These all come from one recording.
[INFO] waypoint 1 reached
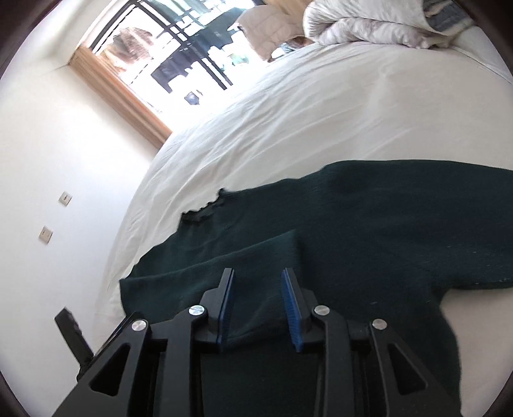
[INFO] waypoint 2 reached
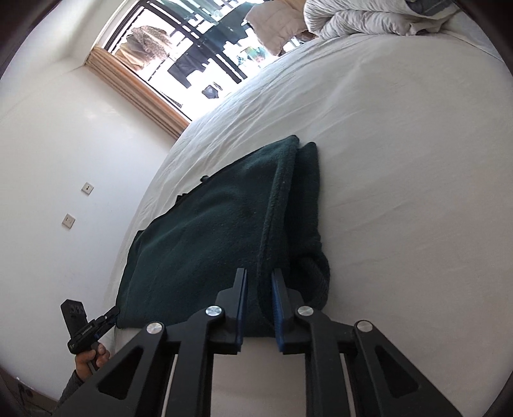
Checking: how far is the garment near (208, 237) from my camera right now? about 24.1 centimetres
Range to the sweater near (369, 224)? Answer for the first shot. about 14.7 centimetres
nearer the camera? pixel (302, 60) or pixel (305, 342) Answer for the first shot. pixel (305, 342)
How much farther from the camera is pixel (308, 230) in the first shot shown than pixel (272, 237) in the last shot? 4.7 centimetres
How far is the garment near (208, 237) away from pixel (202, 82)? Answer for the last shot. about 369.4 centimetres
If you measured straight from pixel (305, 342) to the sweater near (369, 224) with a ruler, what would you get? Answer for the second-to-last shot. about 12.0 centimetres
